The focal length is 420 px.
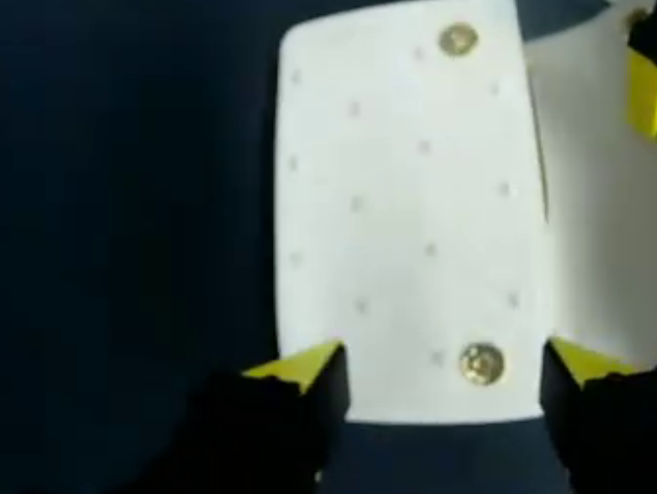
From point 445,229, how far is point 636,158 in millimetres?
97

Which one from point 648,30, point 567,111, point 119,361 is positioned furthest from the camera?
point 119,361

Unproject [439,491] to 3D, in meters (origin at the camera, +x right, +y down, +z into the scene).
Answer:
(0.071, 0.190, 0.276)

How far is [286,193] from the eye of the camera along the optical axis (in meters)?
0.206

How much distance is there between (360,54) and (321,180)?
6.7 cm

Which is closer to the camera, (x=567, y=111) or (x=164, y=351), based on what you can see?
(x=567, y=111)

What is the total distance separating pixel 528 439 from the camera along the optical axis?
0.307 meters

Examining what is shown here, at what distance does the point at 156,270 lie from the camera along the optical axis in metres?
0.224

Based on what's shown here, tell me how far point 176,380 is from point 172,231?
8.4 centimetres

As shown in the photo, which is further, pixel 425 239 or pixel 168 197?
pixel 168 197

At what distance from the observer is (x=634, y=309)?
15.6 centimetres

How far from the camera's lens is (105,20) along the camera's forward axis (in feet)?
0.694

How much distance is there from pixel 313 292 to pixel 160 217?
0.329 feet

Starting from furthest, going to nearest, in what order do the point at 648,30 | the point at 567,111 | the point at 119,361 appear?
the point at 119,361 → the point at 567,111 → the point at 648,30

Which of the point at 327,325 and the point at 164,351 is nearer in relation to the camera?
the point at 327,325

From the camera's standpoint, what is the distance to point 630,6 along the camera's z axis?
0.136m

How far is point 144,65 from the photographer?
0.729ft

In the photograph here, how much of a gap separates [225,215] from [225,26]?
12.0 cm

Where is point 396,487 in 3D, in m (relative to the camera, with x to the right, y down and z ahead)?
(0.036, 0.173, 0.264)

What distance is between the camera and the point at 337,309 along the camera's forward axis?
0.193 m

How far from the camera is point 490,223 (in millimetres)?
166

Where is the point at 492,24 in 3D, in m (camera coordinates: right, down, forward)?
(0.074, -0.106, 0.167)

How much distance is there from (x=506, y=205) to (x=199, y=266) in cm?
16.7
